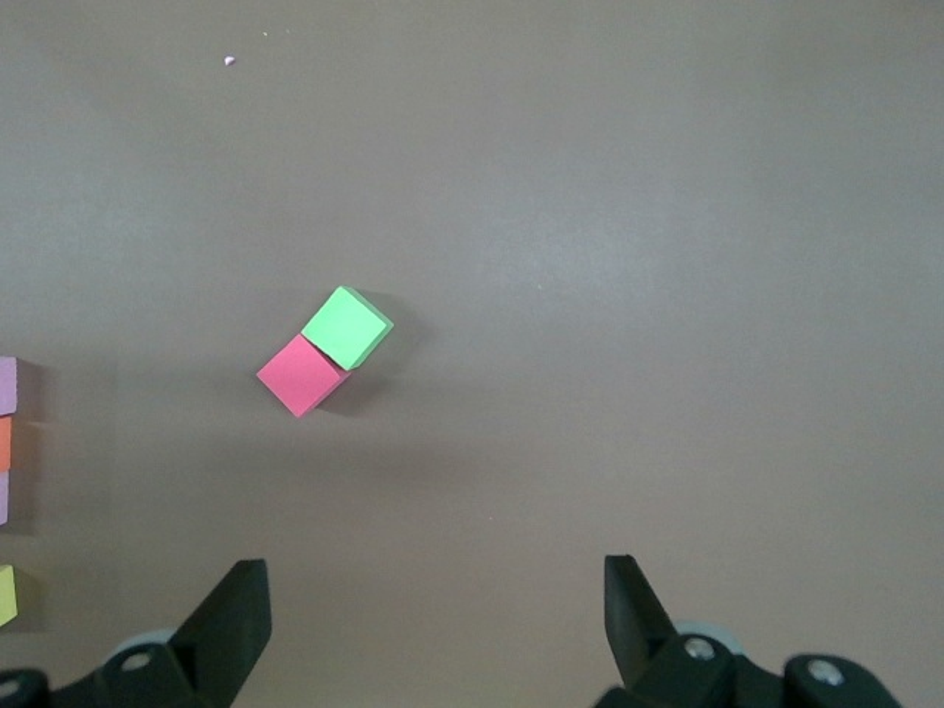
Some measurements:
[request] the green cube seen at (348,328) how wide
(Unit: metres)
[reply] 0.062 metres
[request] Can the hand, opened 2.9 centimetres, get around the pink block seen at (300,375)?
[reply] Nope
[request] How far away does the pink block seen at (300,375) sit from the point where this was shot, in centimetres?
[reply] 55.0 centimetres
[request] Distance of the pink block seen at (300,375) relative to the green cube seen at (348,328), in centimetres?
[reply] 6.6 centimetres
